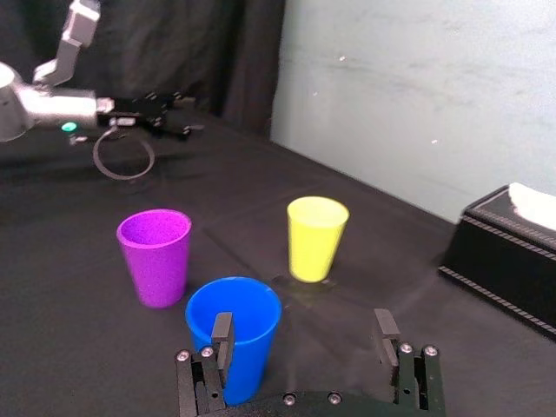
Where in the image do you see the lime cup, and how far from the camera (in cm)? If something is missing from the image, reply "n/a". (x=315, y=239), 35.1cm
Does the photo show a black tissue box? (Y/N) Y
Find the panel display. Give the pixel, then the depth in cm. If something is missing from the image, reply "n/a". n/a
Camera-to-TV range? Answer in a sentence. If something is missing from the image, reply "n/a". n/a
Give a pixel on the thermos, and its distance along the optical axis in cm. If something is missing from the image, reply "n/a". n/a
